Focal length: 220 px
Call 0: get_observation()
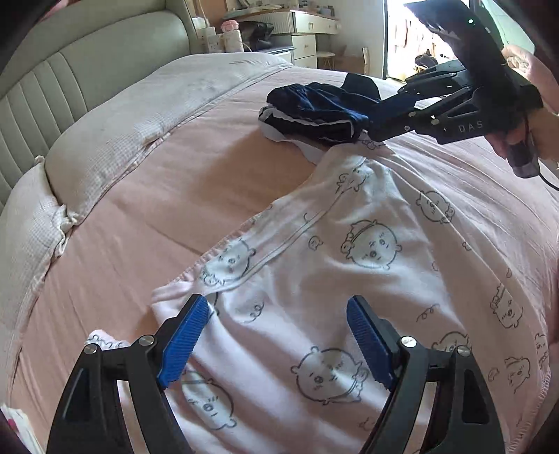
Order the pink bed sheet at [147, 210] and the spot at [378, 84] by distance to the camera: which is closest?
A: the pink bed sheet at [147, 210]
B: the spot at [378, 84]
A: the pink bed sheet at [147, 210]
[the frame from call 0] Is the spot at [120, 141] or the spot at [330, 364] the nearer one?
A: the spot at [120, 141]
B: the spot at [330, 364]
B: the spot at [330, 364]
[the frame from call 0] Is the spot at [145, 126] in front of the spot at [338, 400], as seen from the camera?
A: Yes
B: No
B: No
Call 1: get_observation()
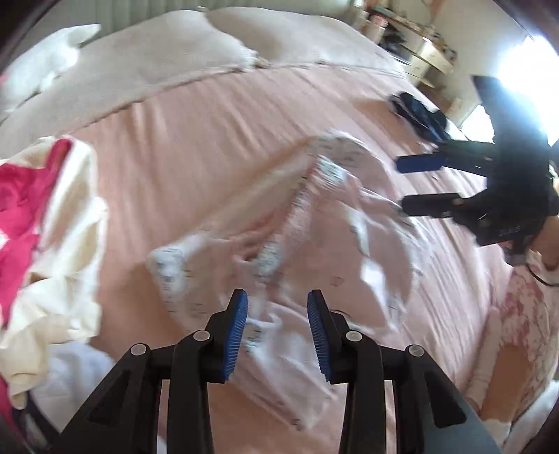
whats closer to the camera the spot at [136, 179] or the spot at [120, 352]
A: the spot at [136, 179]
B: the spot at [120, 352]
B: the spot at [120, 352]
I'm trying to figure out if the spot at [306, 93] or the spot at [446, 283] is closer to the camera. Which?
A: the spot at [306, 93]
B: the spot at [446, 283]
B: the spot at [446, 283]
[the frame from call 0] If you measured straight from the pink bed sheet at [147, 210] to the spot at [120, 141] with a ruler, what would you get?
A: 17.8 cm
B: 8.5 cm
A: 17.8 cm
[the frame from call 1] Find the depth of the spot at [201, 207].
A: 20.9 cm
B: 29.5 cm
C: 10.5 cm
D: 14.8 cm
D: 14.8 cm
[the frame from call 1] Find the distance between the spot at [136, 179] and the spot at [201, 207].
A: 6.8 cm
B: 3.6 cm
A: 6.8 cm
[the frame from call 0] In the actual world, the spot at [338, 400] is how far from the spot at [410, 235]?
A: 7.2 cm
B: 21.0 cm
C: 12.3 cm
C: 12.3 cm
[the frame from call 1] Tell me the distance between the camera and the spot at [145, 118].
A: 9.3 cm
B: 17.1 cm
B: 17.1 cm
